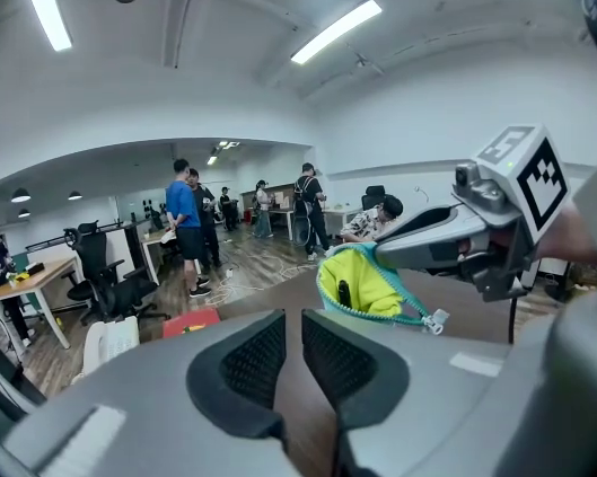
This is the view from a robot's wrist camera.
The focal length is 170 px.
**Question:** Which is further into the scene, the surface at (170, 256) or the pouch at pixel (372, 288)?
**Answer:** The surface at (170, 256).

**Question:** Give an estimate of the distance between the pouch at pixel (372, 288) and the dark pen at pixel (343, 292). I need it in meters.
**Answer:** 0.03m.

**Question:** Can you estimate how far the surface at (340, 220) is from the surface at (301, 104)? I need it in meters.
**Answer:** 2.73m.

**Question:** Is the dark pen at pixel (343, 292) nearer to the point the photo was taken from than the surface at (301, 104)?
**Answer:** Yep.

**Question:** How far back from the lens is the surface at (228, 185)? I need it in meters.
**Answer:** 5.46m.

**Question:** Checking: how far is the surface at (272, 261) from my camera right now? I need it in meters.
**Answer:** 3.07m.

